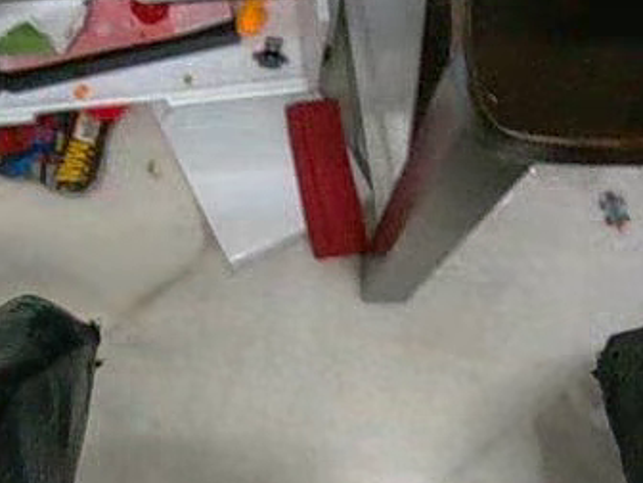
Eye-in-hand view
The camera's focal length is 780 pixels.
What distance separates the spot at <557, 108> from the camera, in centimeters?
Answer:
26.3 centimeters
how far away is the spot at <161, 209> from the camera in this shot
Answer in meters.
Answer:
0.684 meters
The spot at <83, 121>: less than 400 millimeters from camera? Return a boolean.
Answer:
False
